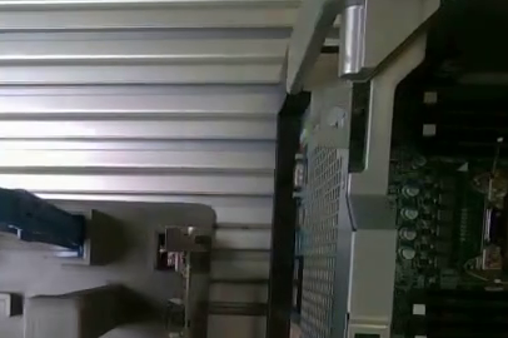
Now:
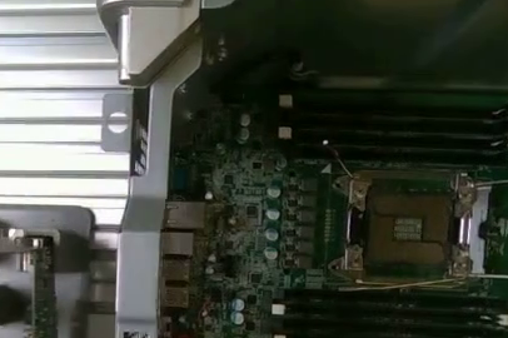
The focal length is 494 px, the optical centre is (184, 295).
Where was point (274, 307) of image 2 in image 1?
[415, 307]
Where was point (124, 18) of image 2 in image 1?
[351, 9]
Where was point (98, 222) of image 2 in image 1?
[217, 220]
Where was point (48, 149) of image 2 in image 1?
[168, 145]
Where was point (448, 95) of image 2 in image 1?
out of view
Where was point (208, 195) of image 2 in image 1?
hidden
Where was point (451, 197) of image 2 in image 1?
out of view
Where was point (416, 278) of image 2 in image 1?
out of view
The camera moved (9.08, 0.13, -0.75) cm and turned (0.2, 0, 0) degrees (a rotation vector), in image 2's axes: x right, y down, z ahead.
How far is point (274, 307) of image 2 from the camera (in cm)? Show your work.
Same point in image 1: (415, 307)
Lens distortion: small
Corrected for the turn = (415, 307) rotated by (-0.2, 0, 0) degrees = (415, 309)
Disparity in x = 415 - 274 = 141 px
Pixels from centre = 415 - 184 = 231 px
Depth = (focal length · move right - pixels from centre · move ahead) / disparity = (494 · 9.08 - 231 · (-0.75)) / 141 = (4485.52 - (-173.25)) / 141 = 4658.77 / 141 = 33.0 cm
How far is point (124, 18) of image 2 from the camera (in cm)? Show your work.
Same point in image 1: (351, 9)
Lens distortion: small
Corrected for the turn = (351, 9) rotated by (-0.2, 0, 0) degrees = (351, 11)
Disparity in x = 351 - 124 = 227 px
Pixels from centre = 351 - 184 = 167 px
Depth = (focal length · move right - pixels from centre · move ahead) / disparity = (494 · 9.08 - 167 · (-0.75)) / 227 = (4485.52 - (-125.25)) / 227 = 4610.77 / 227 = 20.3 cm
